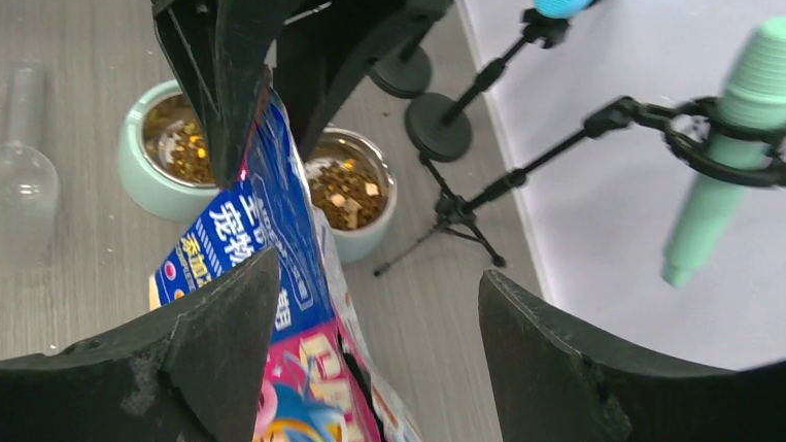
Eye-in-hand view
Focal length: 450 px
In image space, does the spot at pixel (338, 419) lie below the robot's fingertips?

yes

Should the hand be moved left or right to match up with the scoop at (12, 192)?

left

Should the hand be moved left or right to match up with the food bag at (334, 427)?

left

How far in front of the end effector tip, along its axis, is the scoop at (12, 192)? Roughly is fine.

around 0.20 m

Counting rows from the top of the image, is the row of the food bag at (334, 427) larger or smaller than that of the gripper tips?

larger

